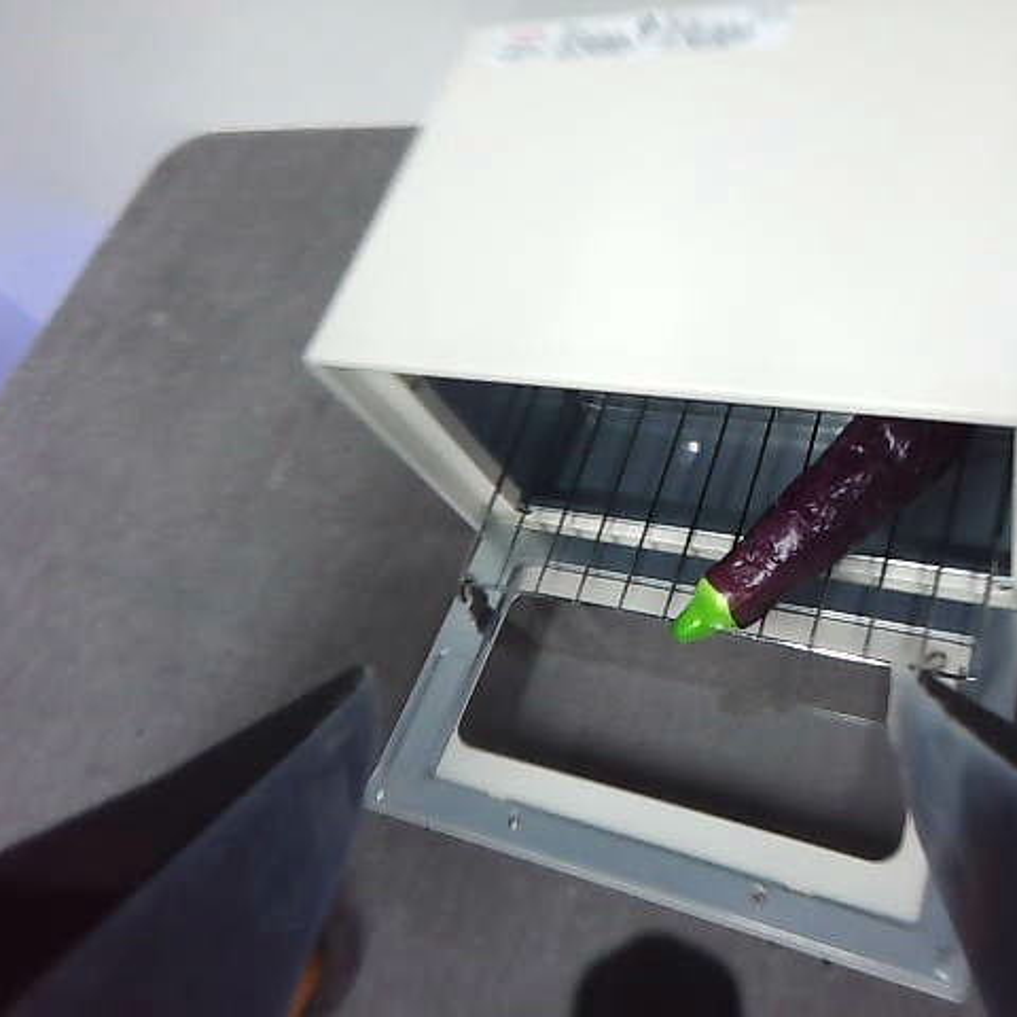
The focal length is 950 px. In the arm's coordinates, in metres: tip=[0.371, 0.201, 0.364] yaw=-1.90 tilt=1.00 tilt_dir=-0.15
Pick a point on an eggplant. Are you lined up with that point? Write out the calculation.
Eggplant: pixel (823, 520)
Where the gripper would land if it went straight down: (854, 1015)
Error right in the image ≈ 0.018 m (measured parallel to the ground, though from here the point appears left of the landing spot)
Error up in the image ≈ 0.166 m
Image right, in the arm's axes = (cos(yaw), sin(yaw)) = (cos(-1.90), sin(-1.90)) = (-0.323, -0.946)
Image up, in the arm's axes = (-sin(yaw), cos(yaw)) = (0.946, -0.323)
Move = error right · image right + error up · image up = 0.018 · (-0.323, -0.946) + 0.166 · (0.946, -0.323) = (0.151, -0.071) m
New position = tip + move = (0.371, 0.201) + (0.151, -0.071) = (0.522, 0.130) m
Length of the move = √(0.151² + (-0.071)²) = 0.167 m
Lined up (within 0.02 m)? 0.167 ≥ 0.02, so no
